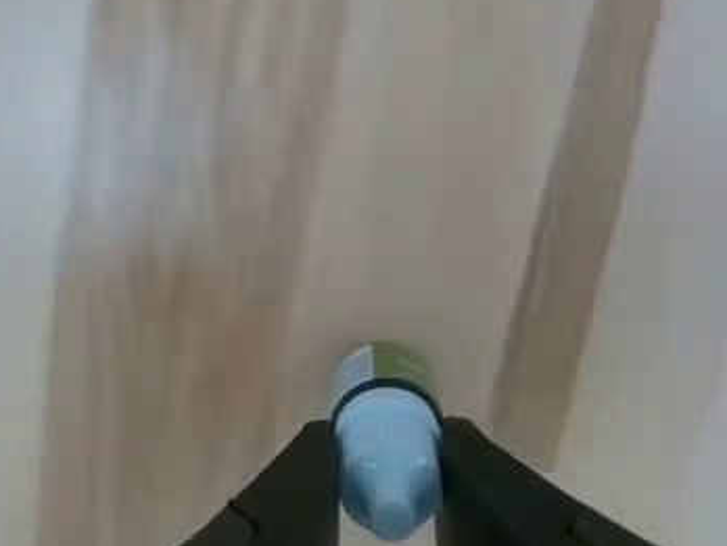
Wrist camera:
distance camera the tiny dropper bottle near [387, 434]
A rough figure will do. 0.10 m
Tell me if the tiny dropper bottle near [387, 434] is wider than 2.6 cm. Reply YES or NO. NO
